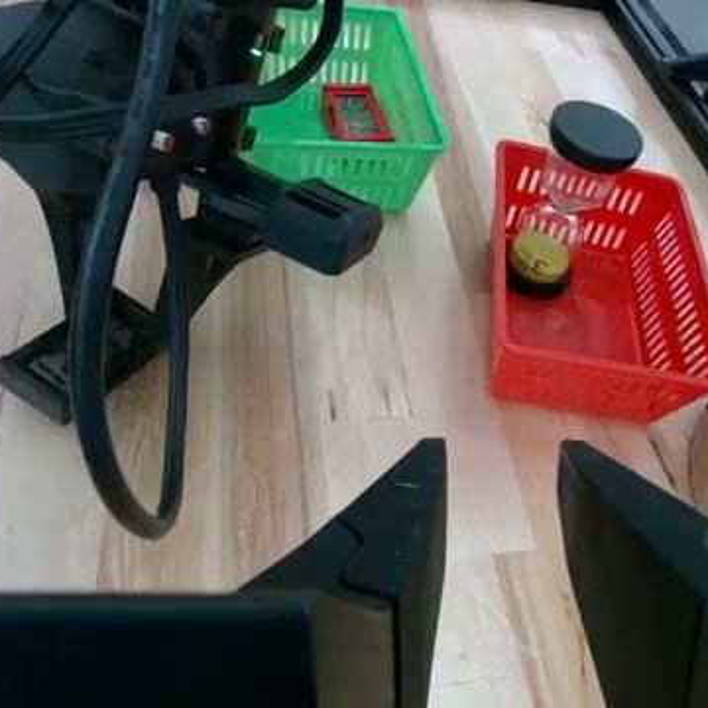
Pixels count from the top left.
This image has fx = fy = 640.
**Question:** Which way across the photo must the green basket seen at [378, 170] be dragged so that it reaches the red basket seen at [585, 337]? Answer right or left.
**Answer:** Right

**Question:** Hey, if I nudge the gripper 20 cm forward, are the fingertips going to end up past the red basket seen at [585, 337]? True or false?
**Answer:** False

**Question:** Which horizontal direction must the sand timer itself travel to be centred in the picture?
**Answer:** Left

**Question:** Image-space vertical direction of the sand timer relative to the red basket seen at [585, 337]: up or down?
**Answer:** Up

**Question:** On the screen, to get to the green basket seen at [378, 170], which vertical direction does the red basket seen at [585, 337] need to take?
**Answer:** Up

